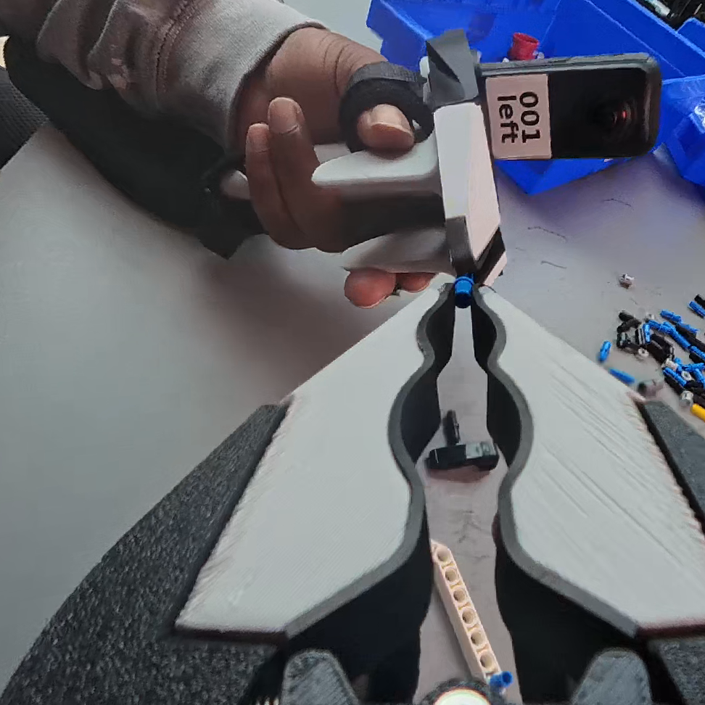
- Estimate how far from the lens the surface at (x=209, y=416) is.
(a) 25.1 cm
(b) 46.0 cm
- (a) 25.1 cm
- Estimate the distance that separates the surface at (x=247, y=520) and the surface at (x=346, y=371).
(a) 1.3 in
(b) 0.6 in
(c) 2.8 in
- (a) 1.3 in
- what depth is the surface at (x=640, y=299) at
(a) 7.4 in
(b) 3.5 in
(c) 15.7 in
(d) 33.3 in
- (c) 15.7 in
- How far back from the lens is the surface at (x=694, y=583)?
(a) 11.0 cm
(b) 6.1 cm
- (b) 6.1 cm
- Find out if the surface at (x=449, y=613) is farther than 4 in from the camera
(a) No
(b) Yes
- (b) Yes
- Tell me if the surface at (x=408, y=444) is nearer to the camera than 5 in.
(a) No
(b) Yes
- (b) Yes
